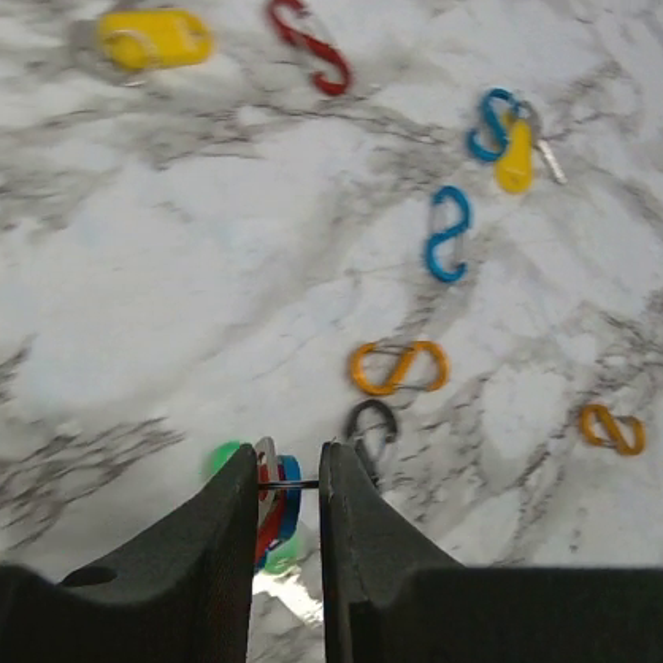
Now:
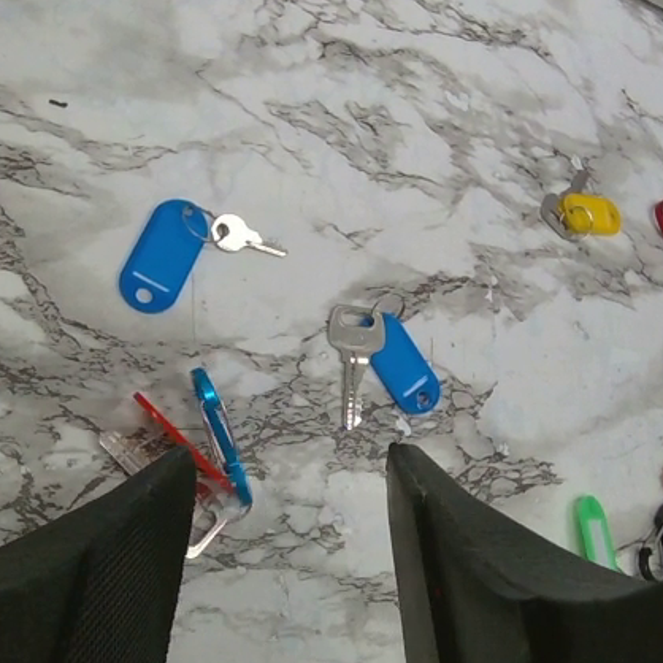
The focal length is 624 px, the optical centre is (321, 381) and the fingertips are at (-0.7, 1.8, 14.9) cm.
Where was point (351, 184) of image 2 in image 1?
out of view
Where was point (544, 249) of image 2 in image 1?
[84, 110]
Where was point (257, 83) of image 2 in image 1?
out of view
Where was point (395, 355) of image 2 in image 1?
out of view
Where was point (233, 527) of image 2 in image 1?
out of view
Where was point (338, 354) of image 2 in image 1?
out of view
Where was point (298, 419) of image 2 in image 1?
out of view
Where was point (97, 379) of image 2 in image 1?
out of view
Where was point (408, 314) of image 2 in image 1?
out of view
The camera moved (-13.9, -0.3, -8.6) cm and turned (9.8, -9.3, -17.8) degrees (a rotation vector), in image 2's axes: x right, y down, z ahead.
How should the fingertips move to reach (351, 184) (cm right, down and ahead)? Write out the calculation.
In image 1: out of view, so can't triangulate
Depth ≈ 28.4 cm
Right of the camera = (x - centre x) · depth / focal length = (351 - 321) · 28.4 / 624 = 1.4 cm
Down from the camera = (y - centre y) · depth / focal length = (184 - 381) · 28.4 / 624 = -9.0 cm
From the fingertips = (right, down, depth) - fingertips = (1.4, -9.0, 28.4) - (-0.7, 1.8, 14.9) = (2.1, -10.8, 13.5) cm
Would closing now pinch that exact spot? no
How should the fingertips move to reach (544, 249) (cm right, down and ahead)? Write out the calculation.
In image 1: (84, 110)
Lens distortion: small
Corrected for the turn = (84, 110) rotated by (-9.8, 9.3, 17.8) degrees = (272, 197)
Shift in x = 272 - 544 = -272 px
Pixels from centre = 272 - 321 = -49 px
Depth = (focal length · move right - pixels from centre · move ahead) / shift = (624 · (-13.9) - (-49) · (-8.6)) / (-272) = (-8673.6 - 421.4) / (-272) = -9095 / (-272) = 33.4 cm
Right of the camera = (x - centre x) · depth / focal length = (544 - 321) · 33.4 / 624 = 11.9 cm
Down from the camera = (y - centre y) · depth / focal length = (249 - 381) · 33.4 / 624 = -7.1 cm
From the fingertips = (right, down, depth) - fingertips = (11.9, -7.1, 33.4) - (-0.7, 1.8, 14.9) = (12.6, -8.9, 18.5) cm
Would closing now pinch that exact spot? no
